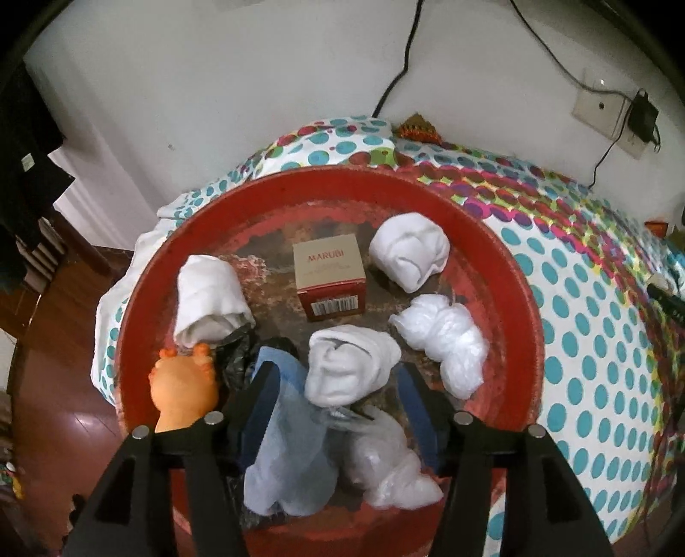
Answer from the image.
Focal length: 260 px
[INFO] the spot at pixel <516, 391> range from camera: 141 mm
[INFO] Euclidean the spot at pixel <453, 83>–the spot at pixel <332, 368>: 369 mm
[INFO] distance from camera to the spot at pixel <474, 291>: 198 mm
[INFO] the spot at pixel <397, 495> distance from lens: 107 mm
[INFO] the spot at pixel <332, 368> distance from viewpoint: 125 mm
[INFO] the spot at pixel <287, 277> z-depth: 219 mm
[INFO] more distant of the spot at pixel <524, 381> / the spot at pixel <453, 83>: the spot at pixel <453, 83>
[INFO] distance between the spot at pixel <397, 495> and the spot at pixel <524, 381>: 108 mm
